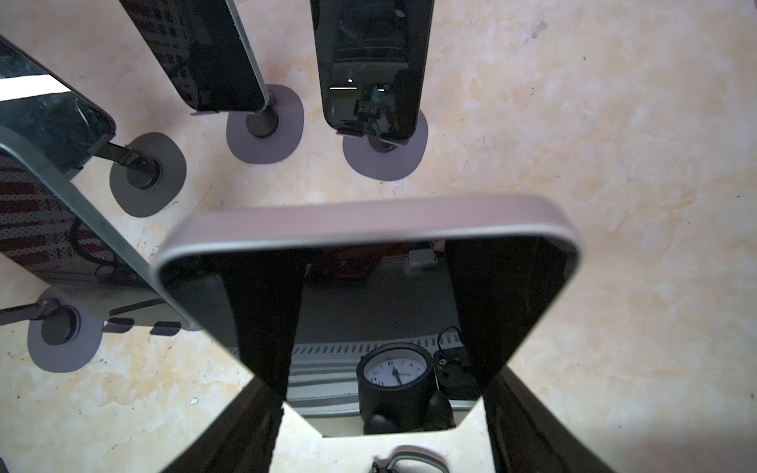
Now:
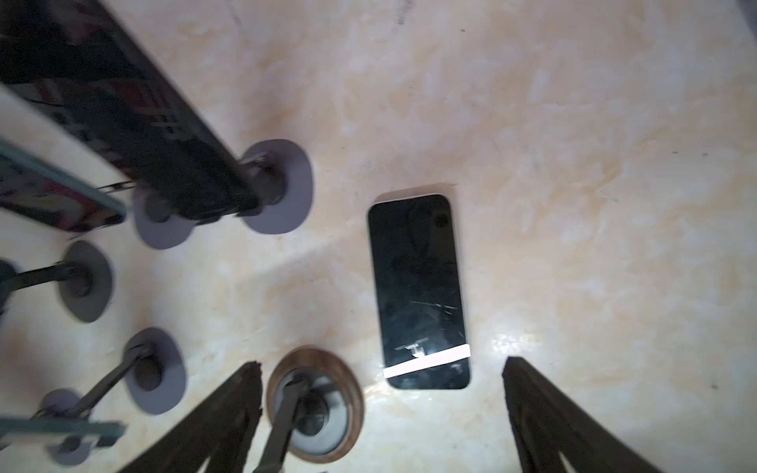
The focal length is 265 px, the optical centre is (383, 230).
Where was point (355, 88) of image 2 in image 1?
[484, 75]
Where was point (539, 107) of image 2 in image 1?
[637, 133]
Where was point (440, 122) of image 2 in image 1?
[554, 123]
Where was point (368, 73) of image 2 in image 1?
[497, 67]
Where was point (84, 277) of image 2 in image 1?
[154, 170]
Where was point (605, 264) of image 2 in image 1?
[674, 272]
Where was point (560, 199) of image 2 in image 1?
[644, 210]
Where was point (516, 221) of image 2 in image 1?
[606, 220]
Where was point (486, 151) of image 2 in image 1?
[589, 156]
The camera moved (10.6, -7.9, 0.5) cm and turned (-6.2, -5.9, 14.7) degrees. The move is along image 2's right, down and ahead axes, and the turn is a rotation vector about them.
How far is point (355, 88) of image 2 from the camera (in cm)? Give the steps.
In image 1: (484, 75)
Lens distortion: small, but non-square pixels can throw off triangulation
Depth by eye ~ 23.1 cm
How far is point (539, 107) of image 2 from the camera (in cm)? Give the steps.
In image 1: (637, 133)
Lens distortion: small
With the camera's turn undone = (637, 133) rotated by (6.2, 5.9, -14.7) degrees = (670, 8)
Parallax in x = 670 - 539 = 131 px
Pixels from centre = 670 - 383 = 287 px
Depth = (focal length * move right - pixels from centre * move ahead) / parallax = (265 * 10.6 - 287 * 0.5) / 131 = (2809 - 143.5) / 131 = 2665.5 / 131 = 20.3 cm
